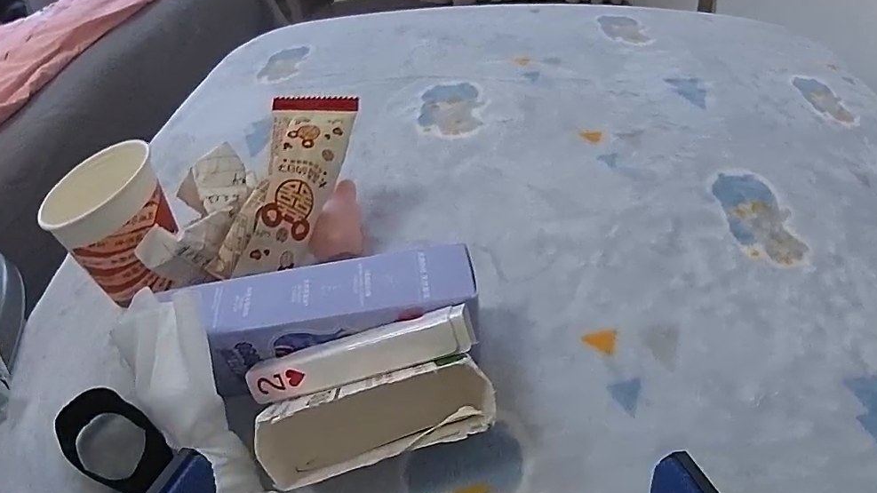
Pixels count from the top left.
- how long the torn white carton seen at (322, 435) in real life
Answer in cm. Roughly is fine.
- 9 centimeters
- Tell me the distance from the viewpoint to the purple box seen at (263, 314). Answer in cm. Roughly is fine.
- 21 centimeters
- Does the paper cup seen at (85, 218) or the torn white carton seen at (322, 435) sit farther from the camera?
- The paper cup
